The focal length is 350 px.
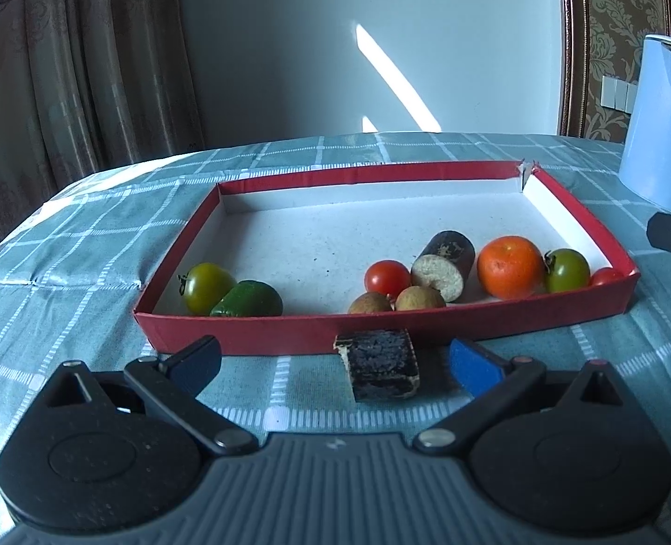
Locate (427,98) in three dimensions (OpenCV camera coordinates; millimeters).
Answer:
(275, -512, 913)

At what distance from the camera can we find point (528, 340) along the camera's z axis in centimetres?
17.7

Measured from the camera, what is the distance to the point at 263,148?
0.523 meters

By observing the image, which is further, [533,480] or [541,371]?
[541,371]

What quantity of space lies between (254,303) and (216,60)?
1.153 meters

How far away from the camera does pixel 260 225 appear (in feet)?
0.999

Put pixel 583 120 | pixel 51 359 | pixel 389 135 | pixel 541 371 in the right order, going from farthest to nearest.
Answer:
pixel 583 120 > pixel 389 135 > pixel 51 359 > pixel 541 371

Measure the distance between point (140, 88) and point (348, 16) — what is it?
695mm

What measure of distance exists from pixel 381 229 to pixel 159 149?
3.438 feet

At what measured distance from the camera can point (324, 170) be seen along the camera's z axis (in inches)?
12.43

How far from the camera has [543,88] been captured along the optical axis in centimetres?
76.4

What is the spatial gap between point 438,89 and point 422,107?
76 mm

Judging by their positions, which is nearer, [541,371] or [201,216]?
[541,371]

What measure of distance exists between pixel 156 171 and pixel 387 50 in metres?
0.749

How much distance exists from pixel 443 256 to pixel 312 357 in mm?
93

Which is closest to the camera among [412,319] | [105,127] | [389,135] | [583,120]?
[412,319]

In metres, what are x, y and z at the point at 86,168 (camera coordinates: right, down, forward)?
(-0.639, -0.258, 0.691)

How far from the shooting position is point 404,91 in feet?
3.020

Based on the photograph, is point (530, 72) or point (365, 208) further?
point (530, 72)

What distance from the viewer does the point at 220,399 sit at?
0.166 m

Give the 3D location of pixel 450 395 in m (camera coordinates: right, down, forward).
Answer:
(0.057, 0.061, 0.158)

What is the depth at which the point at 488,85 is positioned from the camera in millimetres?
825

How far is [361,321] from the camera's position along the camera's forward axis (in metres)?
0.163
